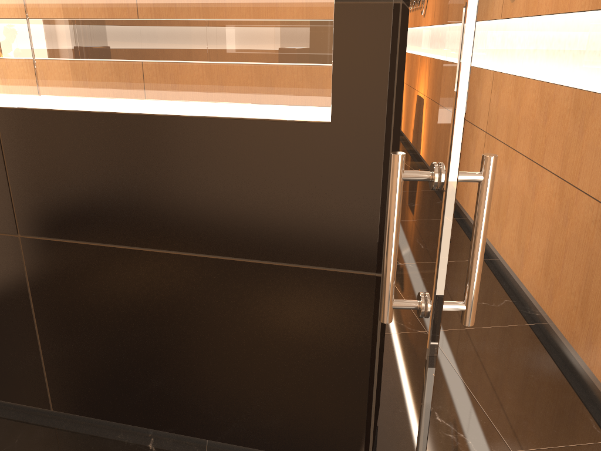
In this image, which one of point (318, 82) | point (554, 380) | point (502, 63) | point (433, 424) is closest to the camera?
point (318, 82)

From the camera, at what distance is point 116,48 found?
69.8 inches

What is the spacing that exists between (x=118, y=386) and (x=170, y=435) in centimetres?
33

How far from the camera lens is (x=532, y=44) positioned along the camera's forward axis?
3582 millimetres

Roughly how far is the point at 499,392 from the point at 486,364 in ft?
0.80

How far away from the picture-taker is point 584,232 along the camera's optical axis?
110 inches

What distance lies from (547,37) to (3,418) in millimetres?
3761

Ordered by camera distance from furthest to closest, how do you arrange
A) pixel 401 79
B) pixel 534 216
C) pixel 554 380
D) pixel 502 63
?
pixel 502 63, pixel 534 216, pixel 554 380, pixel 401 79

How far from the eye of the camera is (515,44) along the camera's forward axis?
3899 mm

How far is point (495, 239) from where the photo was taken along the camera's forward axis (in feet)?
13.9

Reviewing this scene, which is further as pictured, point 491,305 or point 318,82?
point 491,305

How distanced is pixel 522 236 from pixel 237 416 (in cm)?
246

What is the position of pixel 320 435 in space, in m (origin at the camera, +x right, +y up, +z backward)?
(0.08, -0.85, -2.11)

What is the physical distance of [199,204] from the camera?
1893 millimetres

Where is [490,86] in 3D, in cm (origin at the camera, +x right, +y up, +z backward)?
(163, 119, -446)

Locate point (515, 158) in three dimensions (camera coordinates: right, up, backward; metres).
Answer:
(1.58, 0.50, -3.84)

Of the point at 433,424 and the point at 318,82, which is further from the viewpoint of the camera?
the point at 433,424

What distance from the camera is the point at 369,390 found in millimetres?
1926

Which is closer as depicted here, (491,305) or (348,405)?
(348,405)

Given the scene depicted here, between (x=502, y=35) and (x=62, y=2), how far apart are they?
3.53m

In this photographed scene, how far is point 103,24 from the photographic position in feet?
5.76

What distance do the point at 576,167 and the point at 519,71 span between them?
121cm

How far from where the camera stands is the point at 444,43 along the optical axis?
83cm
